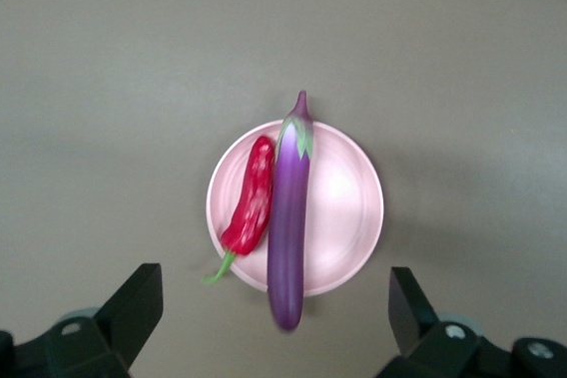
Q: how far are the fingertips from the purple eggplant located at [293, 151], in mm? Tell me briefly.
Distance from the fingertips to the purple eggplant: 239 millimeters.
How far does the arm still need to advance before the fingertips are even with the pink plate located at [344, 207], in mm? Answer in a sentence.
The forward offset of the pink plate from the gripper's fingertips along the gripper's pointing direction is 275 millimeters.
Tell me how much farther the gripper must advance to line up with the chili pepper located at [241, 237]. (Unit: mm) Answer in a sentence.
Along the gripper's pointing direction, the chili pepper located at [241, 237] lies ahead of the fingertips by 254 millimeters.
quick check: the pink plate left or right of the tool tip
Tell me briefly.
Measured against the claw, the pink plate lies right.
